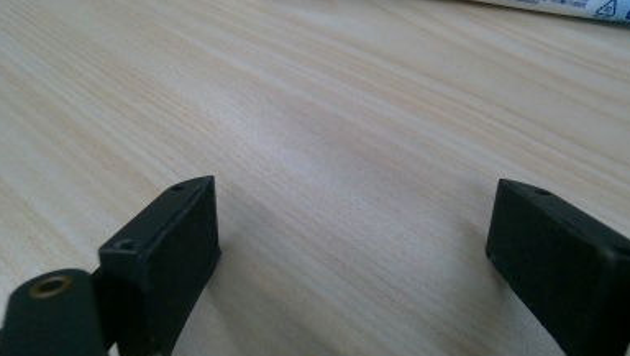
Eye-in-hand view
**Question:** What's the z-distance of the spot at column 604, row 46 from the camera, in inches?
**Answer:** 6 in

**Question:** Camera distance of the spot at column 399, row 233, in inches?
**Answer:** 4 in

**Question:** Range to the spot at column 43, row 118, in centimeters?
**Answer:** 13 cm

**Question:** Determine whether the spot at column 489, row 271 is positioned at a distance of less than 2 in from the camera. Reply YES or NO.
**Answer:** NO

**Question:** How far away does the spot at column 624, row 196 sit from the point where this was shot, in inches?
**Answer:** 4 in

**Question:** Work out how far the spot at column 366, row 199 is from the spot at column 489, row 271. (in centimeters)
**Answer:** 4 cm

